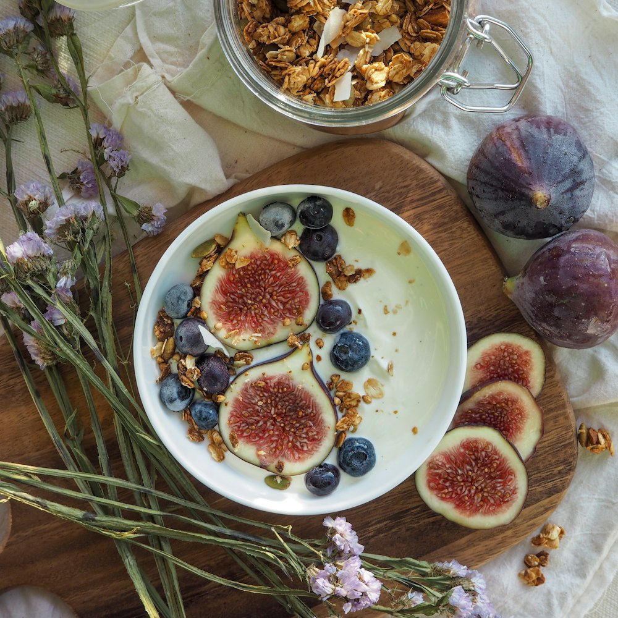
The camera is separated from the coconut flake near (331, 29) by 38 centimetres.
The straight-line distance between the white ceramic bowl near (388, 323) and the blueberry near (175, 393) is 10 centimetres.
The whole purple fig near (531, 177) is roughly 5 centimetres across.
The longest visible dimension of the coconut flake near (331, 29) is 2 centimetres.
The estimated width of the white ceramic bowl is 14 centimetres.
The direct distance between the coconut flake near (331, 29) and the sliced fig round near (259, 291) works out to 12 centimetres.
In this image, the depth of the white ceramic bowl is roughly 41 centimetres.
